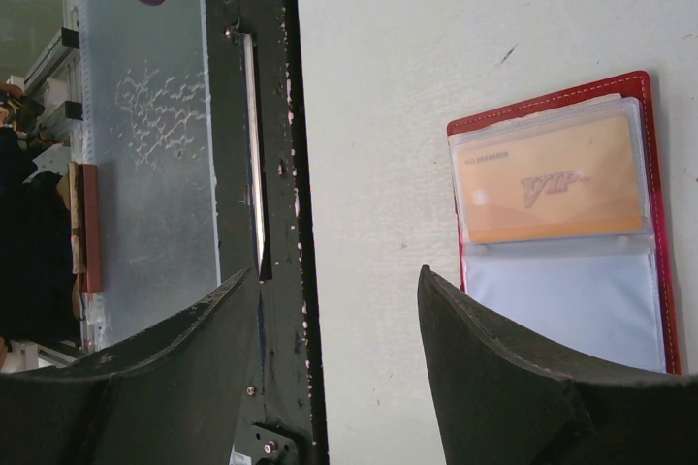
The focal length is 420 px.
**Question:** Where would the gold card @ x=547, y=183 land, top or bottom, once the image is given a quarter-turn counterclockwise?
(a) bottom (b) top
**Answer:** (b)

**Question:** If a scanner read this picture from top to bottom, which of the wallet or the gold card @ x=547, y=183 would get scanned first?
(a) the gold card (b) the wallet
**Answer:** (a)

